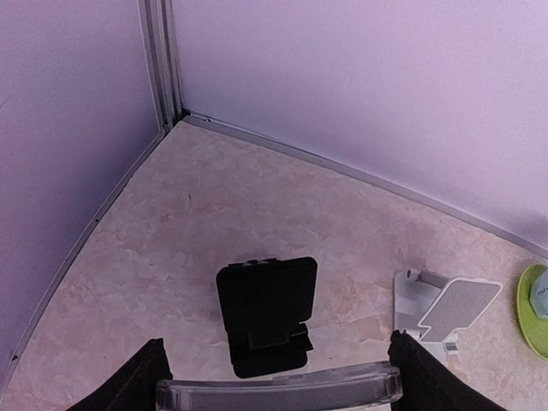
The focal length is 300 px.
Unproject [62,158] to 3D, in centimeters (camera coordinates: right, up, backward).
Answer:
(-24.1, 5.3, -28.1)

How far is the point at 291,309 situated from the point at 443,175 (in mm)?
302

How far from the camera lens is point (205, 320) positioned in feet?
0.919

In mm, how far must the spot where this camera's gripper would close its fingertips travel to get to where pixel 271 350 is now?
188

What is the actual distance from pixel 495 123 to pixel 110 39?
0.467 meters

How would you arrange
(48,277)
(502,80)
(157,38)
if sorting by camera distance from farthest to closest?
1. (157,38)
2. (48,277)
3. (502,80)

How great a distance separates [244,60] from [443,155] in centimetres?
29.0

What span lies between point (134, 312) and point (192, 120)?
310 millimetres

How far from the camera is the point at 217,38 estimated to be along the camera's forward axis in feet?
1.129

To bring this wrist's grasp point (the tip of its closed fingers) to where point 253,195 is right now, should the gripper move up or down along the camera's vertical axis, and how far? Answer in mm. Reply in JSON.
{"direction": "up", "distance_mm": 63}

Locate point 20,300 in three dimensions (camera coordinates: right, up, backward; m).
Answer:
(-0.295, -0.109, -0.250)

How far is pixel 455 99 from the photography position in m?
0.290

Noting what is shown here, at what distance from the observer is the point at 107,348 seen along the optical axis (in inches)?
9.79

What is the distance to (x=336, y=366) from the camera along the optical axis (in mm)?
266

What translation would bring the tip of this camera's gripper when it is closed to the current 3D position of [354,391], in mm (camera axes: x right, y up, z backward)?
(21, 0, 24)

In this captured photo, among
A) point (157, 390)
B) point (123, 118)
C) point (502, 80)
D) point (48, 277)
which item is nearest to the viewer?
point (157, 390)

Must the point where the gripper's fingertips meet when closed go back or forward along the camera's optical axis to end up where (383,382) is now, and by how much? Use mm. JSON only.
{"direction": "back", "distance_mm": 23}

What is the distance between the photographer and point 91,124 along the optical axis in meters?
0.310

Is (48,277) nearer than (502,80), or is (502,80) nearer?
(502,80)

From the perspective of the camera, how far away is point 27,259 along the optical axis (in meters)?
0.258

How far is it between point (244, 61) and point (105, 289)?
12.67 inches

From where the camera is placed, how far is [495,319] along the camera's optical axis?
300 mm

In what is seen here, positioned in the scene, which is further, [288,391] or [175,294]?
[175,294]

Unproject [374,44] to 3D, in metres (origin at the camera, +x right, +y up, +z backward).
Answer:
(0.107, 0.174, -0.283)

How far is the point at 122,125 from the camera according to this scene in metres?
0.369

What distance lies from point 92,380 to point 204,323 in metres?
0.136

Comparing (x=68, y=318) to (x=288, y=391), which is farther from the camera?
(x=68, y=318)
